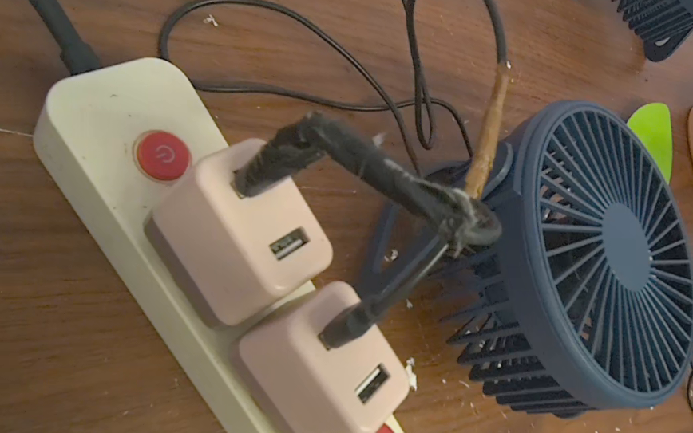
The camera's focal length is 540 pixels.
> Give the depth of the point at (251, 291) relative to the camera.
0.168 m
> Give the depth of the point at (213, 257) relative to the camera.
0.172 m
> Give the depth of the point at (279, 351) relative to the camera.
0.171 m
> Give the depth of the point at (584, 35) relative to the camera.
0.435 m
